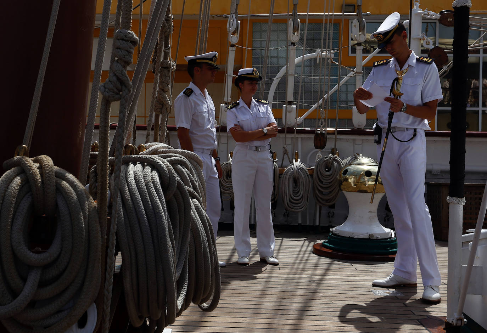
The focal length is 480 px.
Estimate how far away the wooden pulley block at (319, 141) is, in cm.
550.8
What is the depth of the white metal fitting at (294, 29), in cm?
561.3
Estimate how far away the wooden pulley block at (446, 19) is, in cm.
534.4
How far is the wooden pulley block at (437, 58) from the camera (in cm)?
559.8
